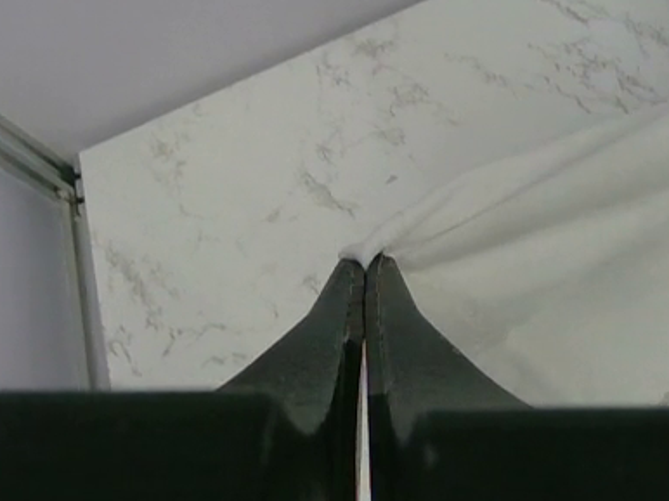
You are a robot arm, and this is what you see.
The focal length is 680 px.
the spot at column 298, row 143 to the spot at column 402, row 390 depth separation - 0.555 metres
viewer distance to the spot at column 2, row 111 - 0.642 metres
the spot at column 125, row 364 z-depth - 0.606 metres
